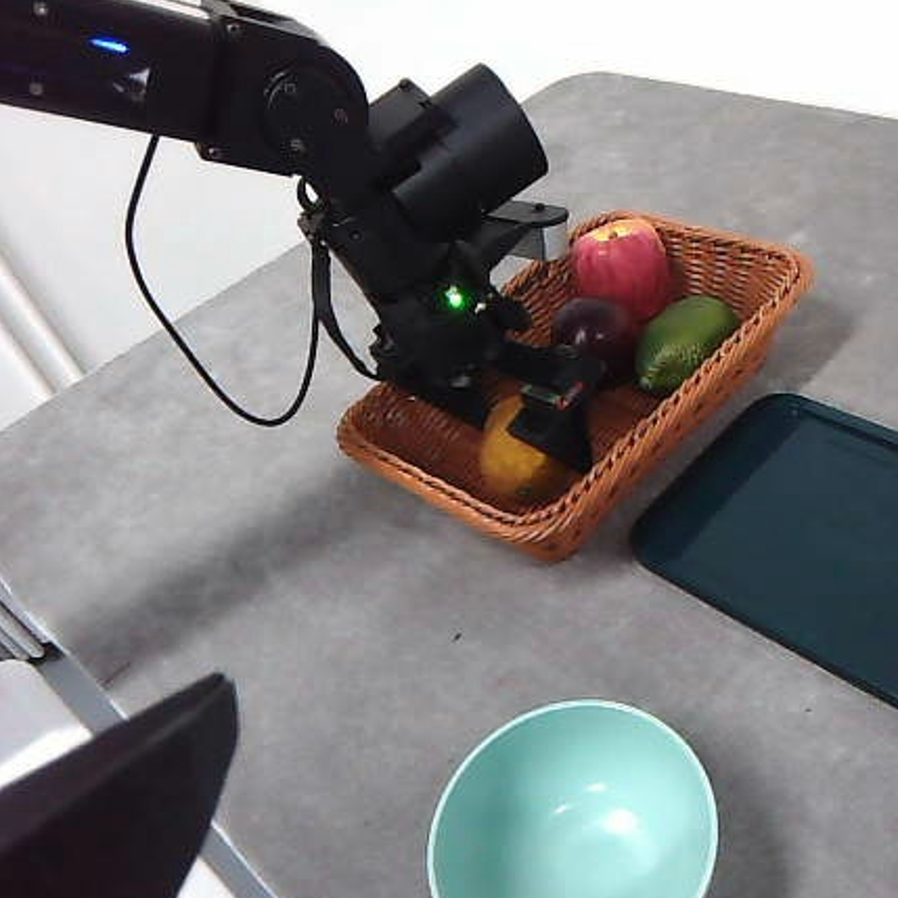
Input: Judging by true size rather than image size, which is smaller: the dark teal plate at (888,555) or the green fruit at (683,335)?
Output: The green fruit
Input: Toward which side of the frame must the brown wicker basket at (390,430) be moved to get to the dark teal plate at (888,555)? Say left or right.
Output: Right
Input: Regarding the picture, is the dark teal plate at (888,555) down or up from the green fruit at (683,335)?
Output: Down
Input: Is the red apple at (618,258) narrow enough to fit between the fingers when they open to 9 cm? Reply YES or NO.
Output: YES
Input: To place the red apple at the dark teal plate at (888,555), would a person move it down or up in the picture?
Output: Down
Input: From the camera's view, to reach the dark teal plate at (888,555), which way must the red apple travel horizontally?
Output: Right
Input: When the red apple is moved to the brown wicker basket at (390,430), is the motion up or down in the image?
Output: Down
